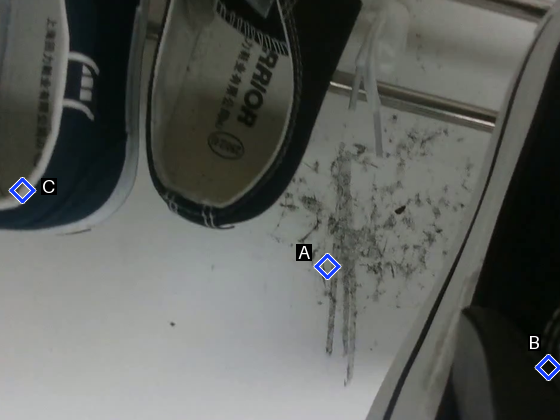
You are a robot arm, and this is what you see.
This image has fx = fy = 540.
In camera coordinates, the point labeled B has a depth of 8.9 centimeters.
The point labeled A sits 35.1 centimeters from the camera.
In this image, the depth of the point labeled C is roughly 19.8 centimeters.
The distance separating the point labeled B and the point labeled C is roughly 17.9 centimeters.
